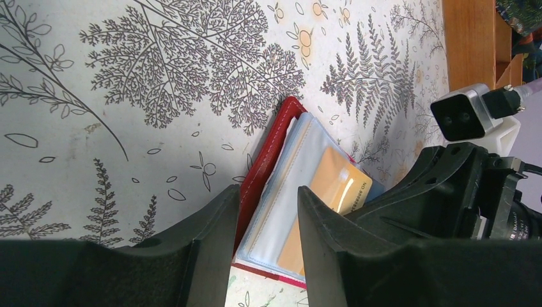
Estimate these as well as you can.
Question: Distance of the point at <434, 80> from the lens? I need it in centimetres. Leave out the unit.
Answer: 33

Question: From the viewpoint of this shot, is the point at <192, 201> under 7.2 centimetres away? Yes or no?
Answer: no

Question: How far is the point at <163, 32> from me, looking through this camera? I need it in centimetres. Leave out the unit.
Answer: 12

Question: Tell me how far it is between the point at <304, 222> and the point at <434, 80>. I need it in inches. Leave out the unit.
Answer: 12

